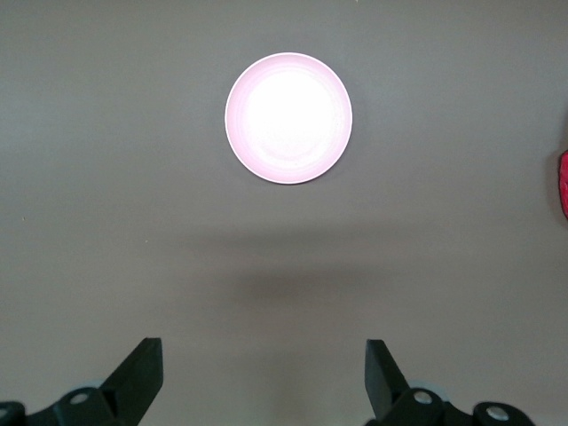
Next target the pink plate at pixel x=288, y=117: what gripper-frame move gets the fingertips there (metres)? right: 0.013 metres / up: 0.186 metres / forward: 0.403 metres
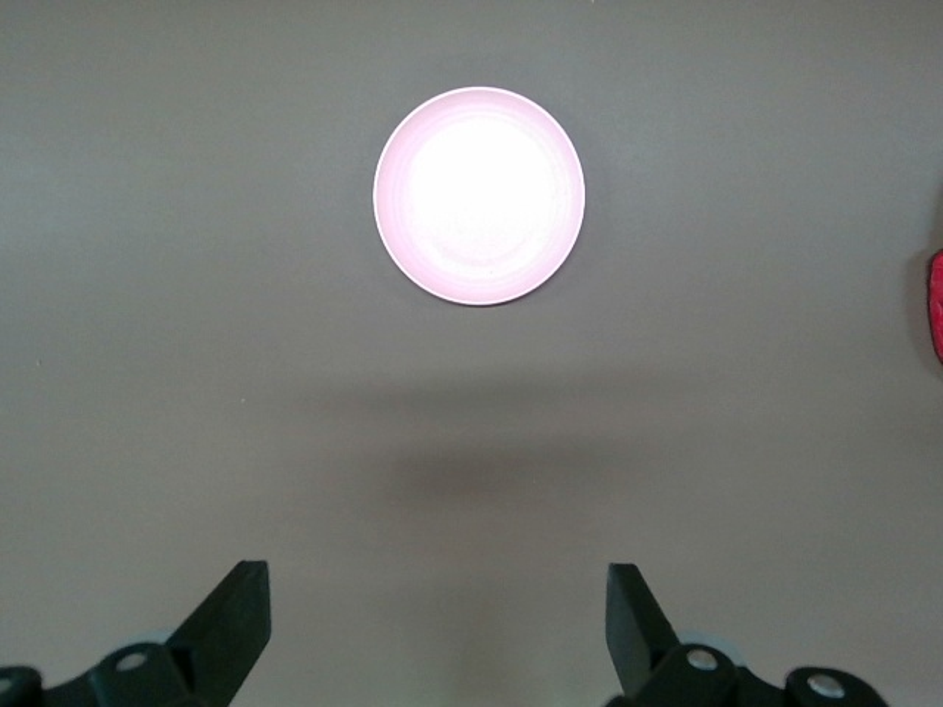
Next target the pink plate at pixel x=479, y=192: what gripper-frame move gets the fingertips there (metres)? right: 0.013 metres / up: 0.189 metres / forward: 0.403 metres
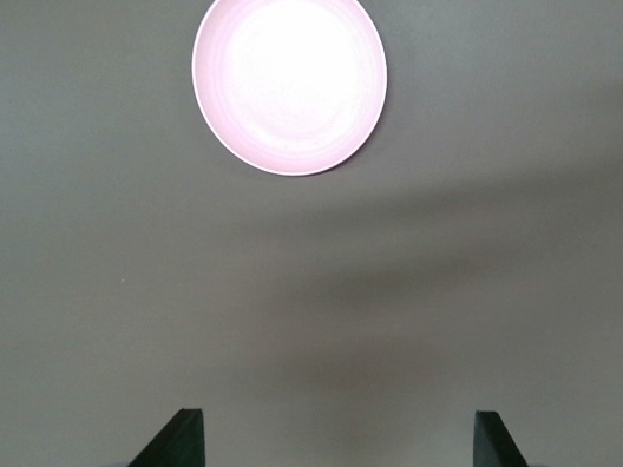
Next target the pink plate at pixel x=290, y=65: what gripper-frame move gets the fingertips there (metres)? left: 0.072 metres / up: 0.224 metres / forward: 0.330 metres
